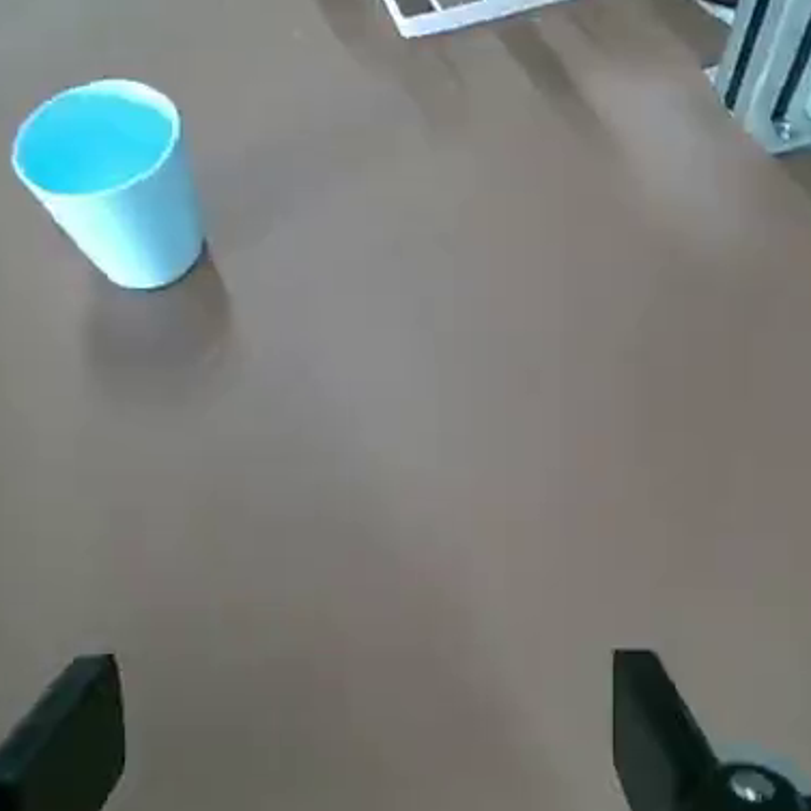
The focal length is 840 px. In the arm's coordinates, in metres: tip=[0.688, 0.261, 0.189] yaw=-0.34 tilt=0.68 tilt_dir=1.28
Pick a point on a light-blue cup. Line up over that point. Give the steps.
Light-blue cup: at (100, 155)
Spot straight below the gripper: (421, 774)
Gap right in the picture ≈ -0.164 m
Gap up in the picture ≈ 0.286 m
Picture right, in the arm's axes = (cos(yaw), sin(yaw)) = (cos(-0.34), sin(-0.34)) = (0.943, -0.333)
Picture up, in the arm's axes = (-sin(yaw), cos(yaw)) = (0.333, 0.943)
Move = gap right × picture right + gap up × picture up = -0.164 × (0.943, -0.333) + 0.286 × (0.333, 0.943) = (-0.059, 0.324) m
Target = tip + move = (0.688, 0.261) + (-0.059, 0.324) = (0.629, 0.585) m
Length of the move = √((-0.059)² + 0.324²) = 0.329 m
Already lined up (within 0.02 m)? 0.329 ≥ 0.02, so no
